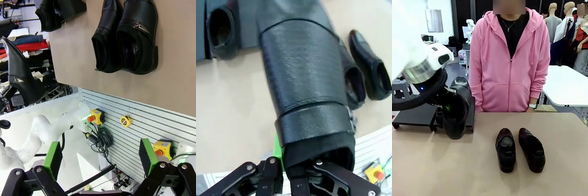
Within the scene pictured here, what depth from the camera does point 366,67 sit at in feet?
1.455

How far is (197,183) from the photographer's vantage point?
3.779ft

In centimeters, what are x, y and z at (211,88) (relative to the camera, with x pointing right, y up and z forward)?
(-26.8, 3.2, 43.1)

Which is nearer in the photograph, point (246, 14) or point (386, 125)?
point (246, 14)

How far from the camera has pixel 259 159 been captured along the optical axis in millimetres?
428

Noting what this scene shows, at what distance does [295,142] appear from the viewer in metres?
0.095

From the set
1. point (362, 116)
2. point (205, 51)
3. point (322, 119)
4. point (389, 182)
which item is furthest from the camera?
point (389, 182)

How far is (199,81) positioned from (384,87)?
1.991ft

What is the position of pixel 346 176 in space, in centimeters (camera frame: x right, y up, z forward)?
(3.3, -4.8, 7.9)

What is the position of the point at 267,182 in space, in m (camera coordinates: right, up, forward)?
(-0.016, -0.054, 0.084)

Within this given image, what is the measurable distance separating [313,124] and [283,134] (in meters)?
0.023

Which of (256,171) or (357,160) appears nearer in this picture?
(256,171)

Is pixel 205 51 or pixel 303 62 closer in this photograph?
pixel 303 62

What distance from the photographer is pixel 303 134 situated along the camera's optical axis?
0.302 feet

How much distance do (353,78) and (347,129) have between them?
35.2 centimetres

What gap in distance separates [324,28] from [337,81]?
0.154 feet

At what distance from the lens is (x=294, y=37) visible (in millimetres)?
109

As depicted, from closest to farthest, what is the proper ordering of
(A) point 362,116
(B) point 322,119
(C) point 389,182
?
1. (B) point 322,119
2. (A) point 362,116
3. (C) point 389,182

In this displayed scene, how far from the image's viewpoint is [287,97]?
101 millimetres

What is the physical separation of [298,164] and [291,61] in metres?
0.072

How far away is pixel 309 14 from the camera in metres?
0.115

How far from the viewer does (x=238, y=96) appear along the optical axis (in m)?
0.440

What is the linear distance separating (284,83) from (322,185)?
77 mm
